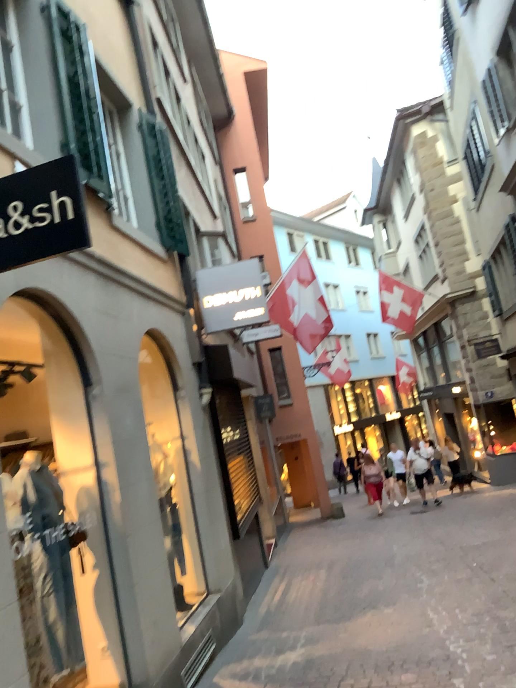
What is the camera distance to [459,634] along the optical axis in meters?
4.39

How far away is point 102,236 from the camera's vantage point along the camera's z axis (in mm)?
4605

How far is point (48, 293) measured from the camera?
367 centimetres

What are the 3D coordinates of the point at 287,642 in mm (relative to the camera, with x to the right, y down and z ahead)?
(260, 2581, 4855)

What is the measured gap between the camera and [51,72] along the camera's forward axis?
4.41m

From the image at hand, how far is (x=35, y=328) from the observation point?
4.06 m

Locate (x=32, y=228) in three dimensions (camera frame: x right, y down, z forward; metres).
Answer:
(-0.91, -0.44, 2.33)

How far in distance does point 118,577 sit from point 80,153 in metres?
3.12

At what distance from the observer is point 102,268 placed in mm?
4406

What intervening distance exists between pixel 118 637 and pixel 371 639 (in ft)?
6.58

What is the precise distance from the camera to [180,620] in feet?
14.7

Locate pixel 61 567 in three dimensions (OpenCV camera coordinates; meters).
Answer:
(-1.17, 1.39, 3.46)

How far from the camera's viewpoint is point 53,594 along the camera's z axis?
3.39m

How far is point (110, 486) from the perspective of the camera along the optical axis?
3.94m

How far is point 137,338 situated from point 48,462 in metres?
1.31
